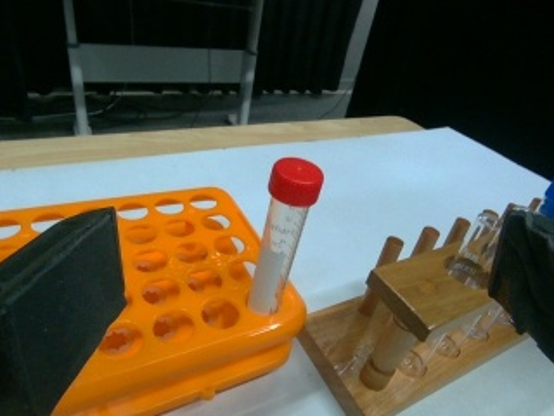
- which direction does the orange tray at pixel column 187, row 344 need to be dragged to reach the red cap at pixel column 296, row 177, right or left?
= right
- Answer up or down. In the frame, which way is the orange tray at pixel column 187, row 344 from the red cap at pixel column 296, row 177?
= down
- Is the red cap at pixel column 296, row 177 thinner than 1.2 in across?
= yes
